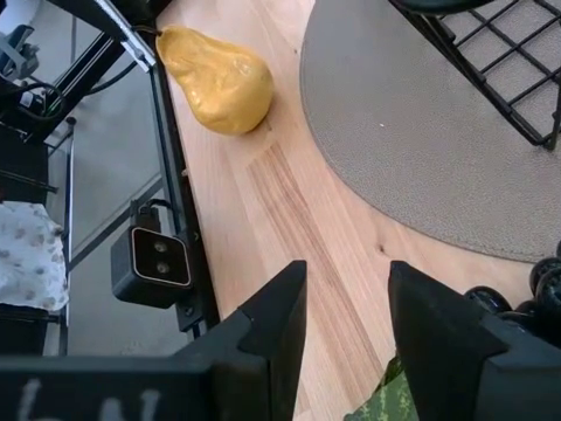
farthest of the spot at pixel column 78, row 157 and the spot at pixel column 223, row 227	The spot at pixel column 78, row 157.
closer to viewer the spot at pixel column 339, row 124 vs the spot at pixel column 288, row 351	The spot at pixel column 288, row 351.
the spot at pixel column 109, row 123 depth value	2415 mm.
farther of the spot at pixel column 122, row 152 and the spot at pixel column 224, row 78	The spot at pixel column 122, row 152.
